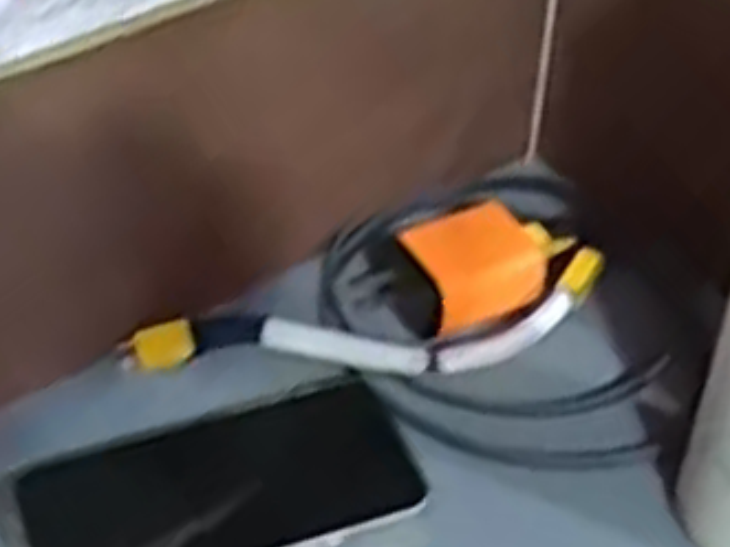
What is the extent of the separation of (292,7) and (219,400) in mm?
159

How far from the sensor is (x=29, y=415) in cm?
55.9

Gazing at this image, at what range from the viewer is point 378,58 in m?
0.594

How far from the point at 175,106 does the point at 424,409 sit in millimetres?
151

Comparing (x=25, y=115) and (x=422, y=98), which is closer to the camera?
(x=25, y=115)

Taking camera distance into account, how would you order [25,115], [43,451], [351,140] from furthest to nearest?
[351,140], [43,451], [25,115]

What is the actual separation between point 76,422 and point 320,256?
0.135 meters

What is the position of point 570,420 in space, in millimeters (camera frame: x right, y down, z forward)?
(80, 57, 564)

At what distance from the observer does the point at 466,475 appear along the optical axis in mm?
535

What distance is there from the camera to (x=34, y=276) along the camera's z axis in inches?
21.30

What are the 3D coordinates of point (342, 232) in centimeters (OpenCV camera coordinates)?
(-1.0, -1.8, 63.4)

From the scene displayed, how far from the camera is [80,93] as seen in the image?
0.498 metres

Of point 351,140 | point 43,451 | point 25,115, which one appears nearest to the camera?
point 25,115

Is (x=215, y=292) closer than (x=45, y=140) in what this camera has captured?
No

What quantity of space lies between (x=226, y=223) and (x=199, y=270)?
0.90 inches

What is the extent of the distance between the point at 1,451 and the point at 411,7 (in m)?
0.242

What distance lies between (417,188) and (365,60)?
0.265 feet

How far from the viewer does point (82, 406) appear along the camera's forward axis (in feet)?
1.858

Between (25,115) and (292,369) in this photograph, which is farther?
(292,369)

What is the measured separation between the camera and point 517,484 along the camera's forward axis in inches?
21.15

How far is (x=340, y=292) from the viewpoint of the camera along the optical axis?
0.619 m

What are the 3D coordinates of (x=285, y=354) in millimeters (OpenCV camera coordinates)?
(-32, 33, 579)

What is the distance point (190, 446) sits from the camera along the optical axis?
543 mm
